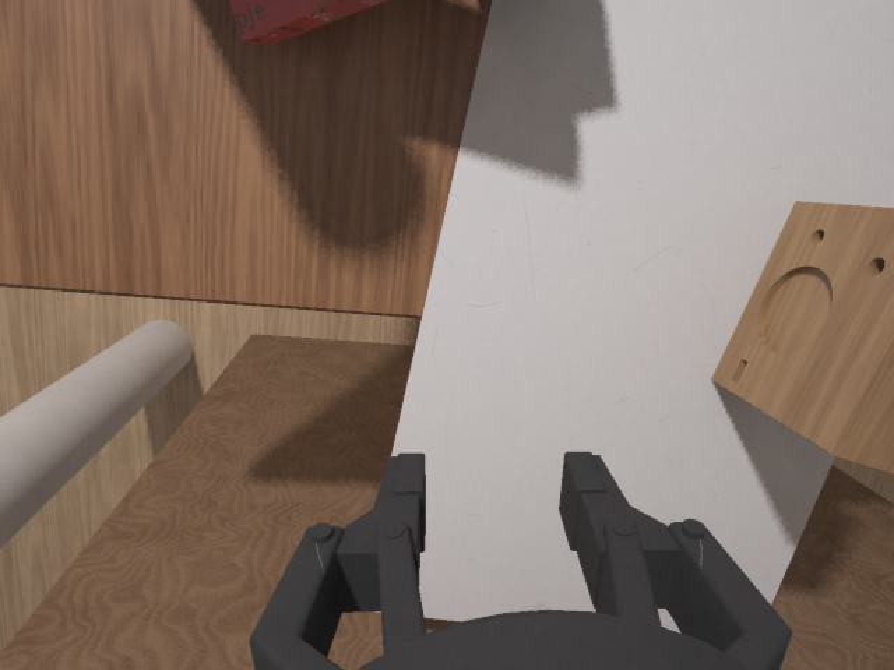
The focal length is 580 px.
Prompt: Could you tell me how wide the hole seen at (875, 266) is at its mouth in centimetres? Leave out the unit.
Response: 0.8

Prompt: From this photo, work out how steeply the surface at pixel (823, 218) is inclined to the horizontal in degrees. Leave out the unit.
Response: 90

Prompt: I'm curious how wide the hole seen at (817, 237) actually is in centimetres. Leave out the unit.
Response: 0.7

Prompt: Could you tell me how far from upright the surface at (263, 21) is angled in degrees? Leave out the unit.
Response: 59

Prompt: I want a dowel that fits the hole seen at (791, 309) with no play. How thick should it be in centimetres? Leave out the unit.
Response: 4.3

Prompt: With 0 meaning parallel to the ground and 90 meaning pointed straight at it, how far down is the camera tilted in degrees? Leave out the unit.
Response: 73

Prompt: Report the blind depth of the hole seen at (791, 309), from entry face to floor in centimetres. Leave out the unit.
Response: 0.4

